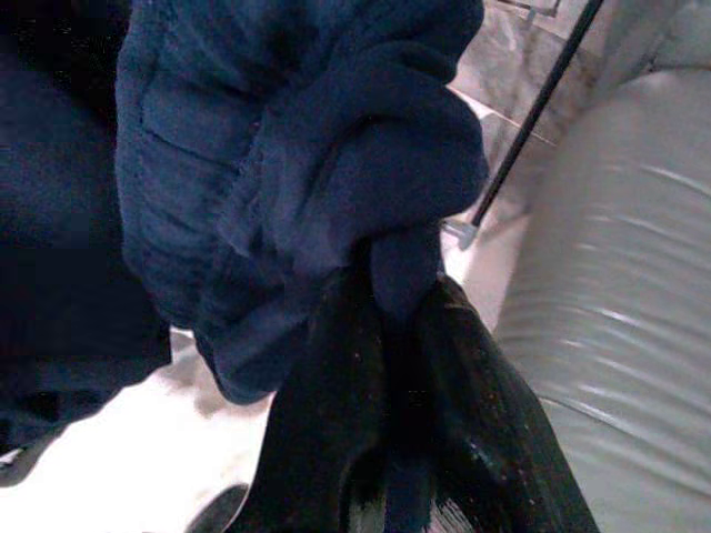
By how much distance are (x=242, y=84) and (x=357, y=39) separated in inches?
1.08

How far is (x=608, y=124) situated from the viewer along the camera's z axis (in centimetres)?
48.4

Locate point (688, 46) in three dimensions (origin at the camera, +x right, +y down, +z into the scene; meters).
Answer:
(0.351, -0.228, 0.478)

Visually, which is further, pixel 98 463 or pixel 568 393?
pixel 98 463

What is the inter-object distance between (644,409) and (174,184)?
1.383ft

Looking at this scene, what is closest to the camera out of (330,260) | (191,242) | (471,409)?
(471,409)

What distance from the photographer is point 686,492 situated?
0.359 m

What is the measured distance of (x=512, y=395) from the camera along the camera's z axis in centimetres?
6.0

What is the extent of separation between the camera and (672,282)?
0.415 m

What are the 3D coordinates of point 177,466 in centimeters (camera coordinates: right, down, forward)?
(-28.0, 32.1, 70.2)

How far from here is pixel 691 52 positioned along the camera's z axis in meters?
0.479

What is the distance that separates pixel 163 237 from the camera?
0.128 meters

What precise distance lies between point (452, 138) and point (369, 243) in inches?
0.87

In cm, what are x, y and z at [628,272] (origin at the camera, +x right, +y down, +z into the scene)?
(25.7, 1.1, 42.5)

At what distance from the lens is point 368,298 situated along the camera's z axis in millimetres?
72

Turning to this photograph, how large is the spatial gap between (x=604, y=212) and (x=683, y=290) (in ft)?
0.326

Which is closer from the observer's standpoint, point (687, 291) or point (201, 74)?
point (201, 74)

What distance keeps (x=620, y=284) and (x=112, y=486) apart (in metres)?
0.745

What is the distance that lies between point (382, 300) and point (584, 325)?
1.351 feet

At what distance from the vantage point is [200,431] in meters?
0.722

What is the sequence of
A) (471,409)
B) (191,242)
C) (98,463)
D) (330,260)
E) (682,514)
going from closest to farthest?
(471,409), (330,260), (191,242), (682,514), (98,463)

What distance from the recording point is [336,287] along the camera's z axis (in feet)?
0.238
